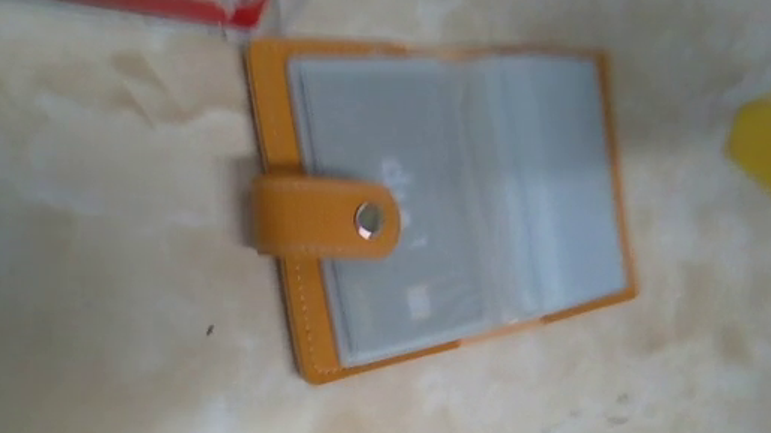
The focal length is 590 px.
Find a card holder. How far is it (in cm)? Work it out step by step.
Pixel: (439, 207)
Endpoints: (418, 50), (457, 344)
Apparent size = sqrt((457 - 418)^2 + (344 - 50)^2) = 297 px
Physical size ≈ 10.0 cm
Depth = focal length * physical size / apparent size = 590 * 10.0 / 297 = 19.9 cm
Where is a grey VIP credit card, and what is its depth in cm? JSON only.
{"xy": [379, 120], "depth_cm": 18.7}
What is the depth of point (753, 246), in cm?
30.3
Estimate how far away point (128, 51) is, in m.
0.159
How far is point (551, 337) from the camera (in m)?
0.226
